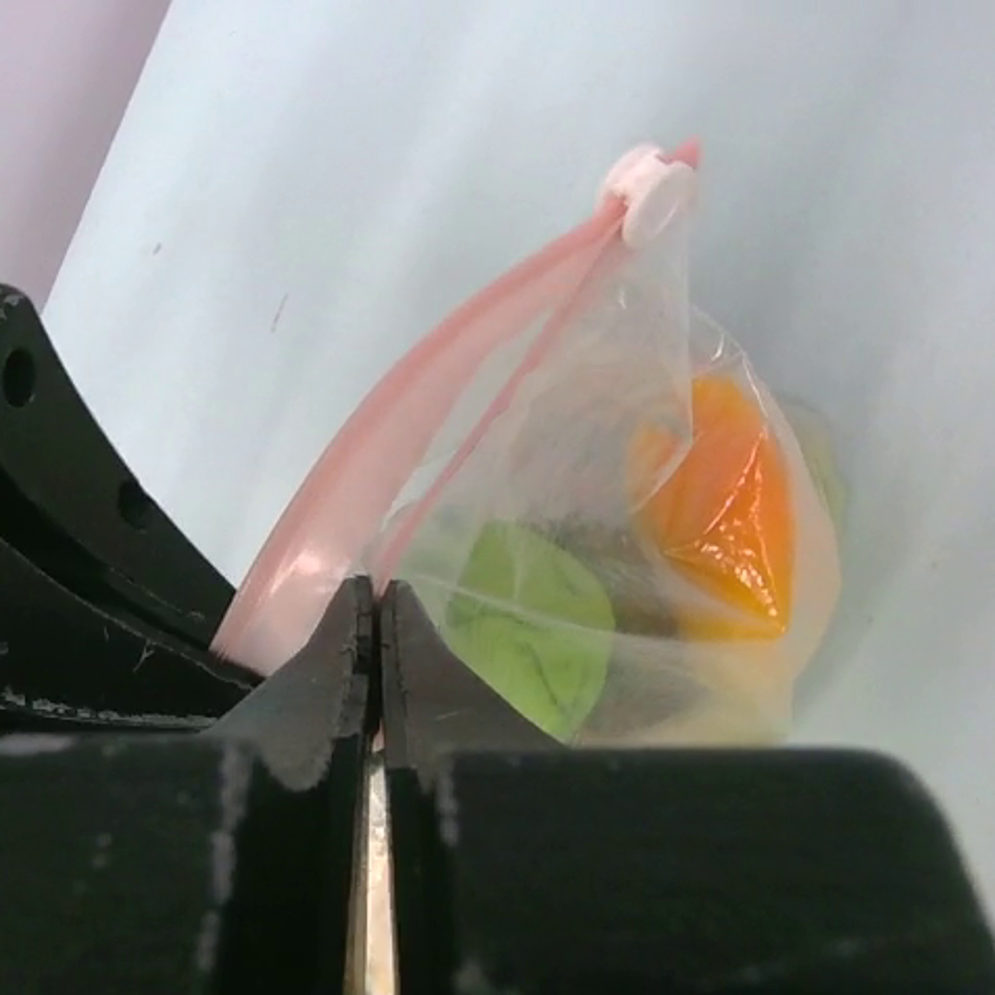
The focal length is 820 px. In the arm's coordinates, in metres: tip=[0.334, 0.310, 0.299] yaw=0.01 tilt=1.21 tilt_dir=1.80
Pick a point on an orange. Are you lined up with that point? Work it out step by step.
Orange: at (722, 501)
Going straight down, the gripper lands at: (688, 670)
Offset right in the image ≈ 0.032 m
Offset up in the image ≈ 0.064 m
Image right, in the arm's axes = (cos(yaw), sin(yaw)) = (cos(0.01), sin(0.01)) = (1.000, 0.010)
Image up, in the arm's axes = (-sin(yaw), cos(yaw)) = (-0.010, 1.000)
Move = offset right · image right + offset up · image up = 0.032 · (1.000, 0.010) + 0.064 · (-0.010, 1.000) = (0.031, 0.064) m
New position = tip + move = (0.334, 0.310) + (0.031, 0.064) = (0.365, 0.374) m
Length of the move = √(0.031² + 0.064²) = 0.071 m
Lined up (within 0.02 m)? 0.071 ≥ 0.02, so no
